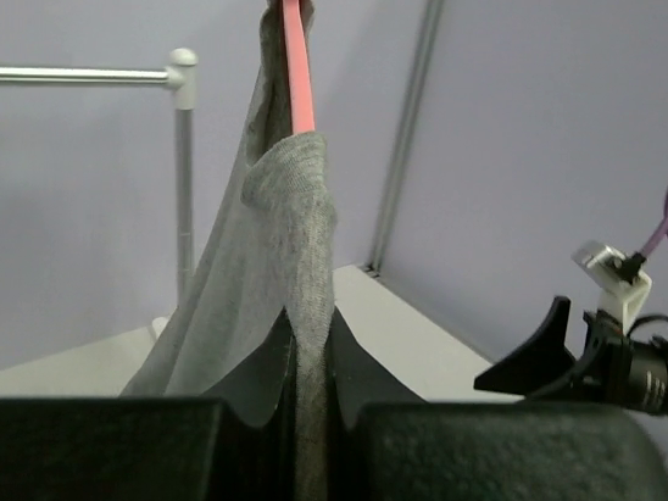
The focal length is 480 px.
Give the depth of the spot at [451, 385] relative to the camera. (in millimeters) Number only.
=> 899
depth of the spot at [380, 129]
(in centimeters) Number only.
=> 109.4
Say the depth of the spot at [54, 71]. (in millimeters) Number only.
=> 442
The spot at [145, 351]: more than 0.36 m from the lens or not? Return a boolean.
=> True
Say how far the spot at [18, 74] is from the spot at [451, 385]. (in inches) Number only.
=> 32.0
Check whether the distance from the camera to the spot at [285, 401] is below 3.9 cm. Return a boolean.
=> False
